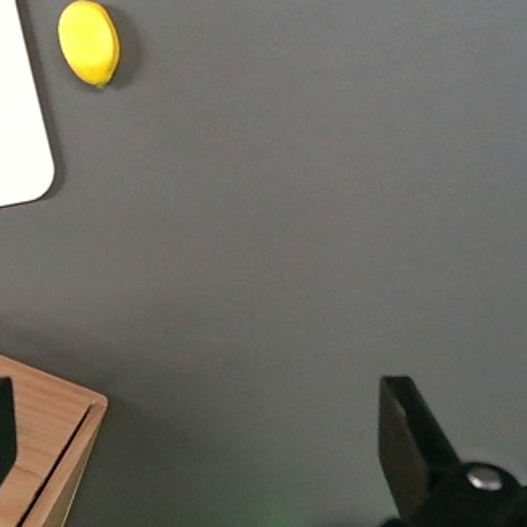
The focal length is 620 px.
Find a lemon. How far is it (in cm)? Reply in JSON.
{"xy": [87, 36], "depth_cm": 61.2}
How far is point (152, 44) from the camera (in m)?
0.649
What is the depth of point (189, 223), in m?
0.675
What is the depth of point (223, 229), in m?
0.674
